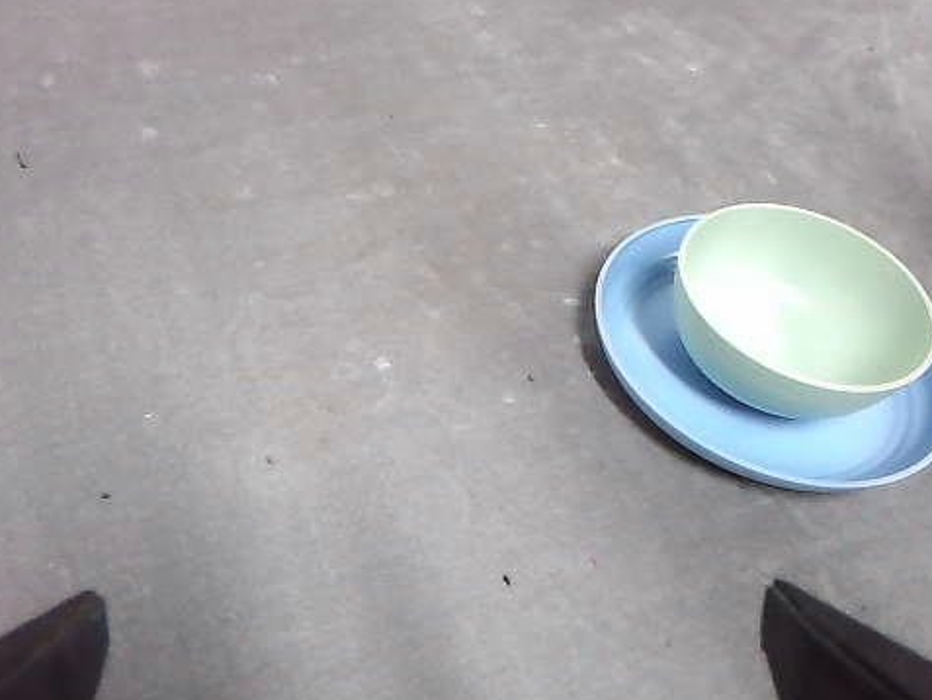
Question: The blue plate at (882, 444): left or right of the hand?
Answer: Right.

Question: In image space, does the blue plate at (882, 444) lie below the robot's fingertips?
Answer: No.

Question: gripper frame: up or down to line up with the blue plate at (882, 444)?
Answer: Down.

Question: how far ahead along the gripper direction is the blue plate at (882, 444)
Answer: About 0.325 meters.

